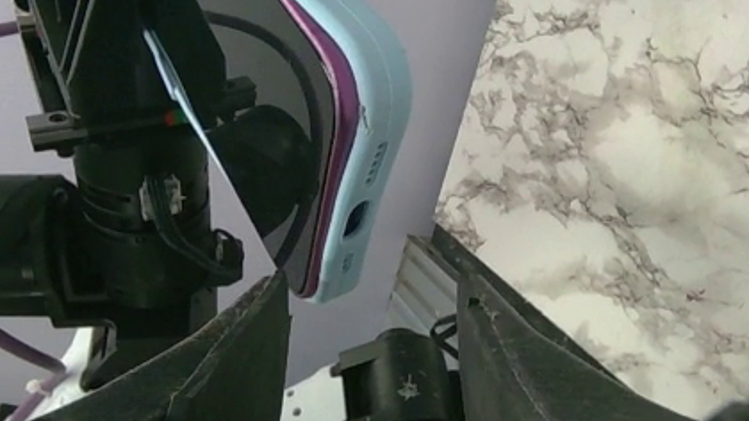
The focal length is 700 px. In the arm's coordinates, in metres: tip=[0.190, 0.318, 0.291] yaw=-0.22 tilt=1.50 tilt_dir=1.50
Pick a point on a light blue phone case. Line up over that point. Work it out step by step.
Light blue phone case: pixel (375, 52)
Where the gripper would land: right of the picture
Gap right in the picture ≈ 0.045 m, after correcting for the viewing angle (in raw pixels, the point is left of the landing spot)
Gap up in the picture ≈ 0.023 m
Picture right, in the arm's axes = (cos(yaw), sin(yaw)) = (cos(-0.22), sin(-0.22)) = (0.976, -0.218)
Picture up, in the arm's axes = (-sin(yaw), cos(yaw)) = (0.218, 0.976)
Move = gap right × picture right + gap up × picture up = 0.045 × (0.976, -0.218) + 0.023 × (0.218, 0.976) = (0.049, 0.013) m
Goal = tip + move = (0.190, 0.318) + (0.049, 0.013) = (0.239, 0.331) m
Distance to move = √(0.049² + 0.013²) = 0.051 m
Lined up to begin with (within 0.02 m)? 0.051 ≥ 0.02, so no
